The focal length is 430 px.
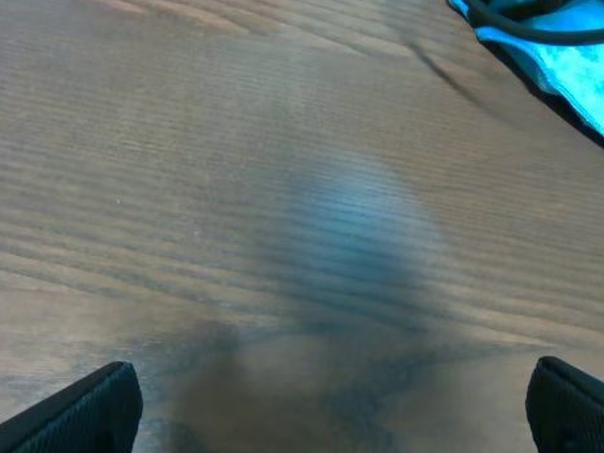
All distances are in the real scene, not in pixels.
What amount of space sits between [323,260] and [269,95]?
0.10 metres

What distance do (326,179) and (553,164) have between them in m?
0.14

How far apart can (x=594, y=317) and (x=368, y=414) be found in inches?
5.03

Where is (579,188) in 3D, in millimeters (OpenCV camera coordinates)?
(165, -23, 243)

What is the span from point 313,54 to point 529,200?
0.16 metres

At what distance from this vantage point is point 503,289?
0.670 ft

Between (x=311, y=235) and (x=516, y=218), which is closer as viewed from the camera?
(x=311, y=235)

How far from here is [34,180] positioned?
0.20 meters

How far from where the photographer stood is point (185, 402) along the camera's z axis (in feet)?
0.54

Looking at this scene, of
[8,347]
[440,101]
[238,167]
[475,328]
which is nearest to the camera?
[8,347]

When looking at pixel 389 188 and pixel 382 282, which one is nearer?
pixel 382 282

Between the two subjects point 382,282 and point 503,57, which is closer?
point 382,282

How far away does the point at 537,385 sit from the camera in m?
0.09

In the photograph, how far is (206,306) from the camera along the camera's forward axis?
0.18 meters

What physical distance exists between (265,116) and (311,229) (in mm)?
74

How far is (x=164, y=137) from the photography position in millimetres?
221

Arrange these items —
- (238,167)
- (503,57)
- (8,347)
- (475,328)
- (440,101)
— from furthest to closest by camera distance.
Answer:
(503,57) → (440,101) → (238,167) → (475,328) → (8,347)

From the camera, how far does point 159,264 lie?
188 millimetres

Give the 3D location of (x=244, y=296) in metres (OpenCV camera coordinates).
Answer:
(-0.024, 0.030, 0.186)

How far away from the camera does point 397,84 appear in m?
0.26

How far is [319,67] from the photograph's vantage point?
0.861 ft

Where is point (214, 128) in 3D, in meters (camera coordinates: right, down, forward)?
(-0.046, -0.052, 0.229)

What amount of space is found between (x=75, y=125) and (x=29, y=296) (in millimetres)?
89
